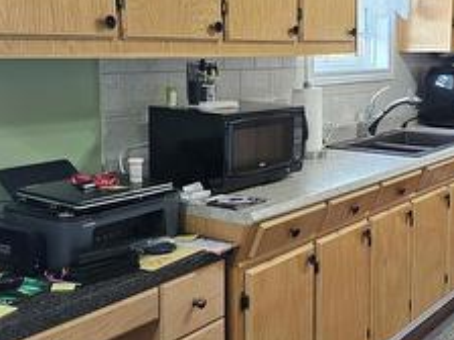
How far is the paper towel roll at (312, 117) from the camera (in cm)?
309.6
